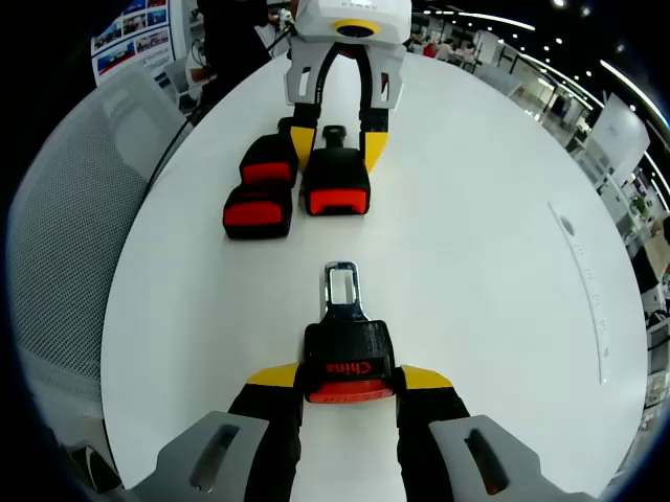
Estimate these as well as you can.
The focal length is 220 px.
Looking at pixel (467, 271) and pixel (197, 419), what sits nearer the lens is pixel (197, 419).
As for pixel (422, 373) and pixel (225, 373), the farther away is pixel (225, 373).
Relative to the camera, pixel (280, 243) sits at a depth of one hundred sixty-nine millimetres.
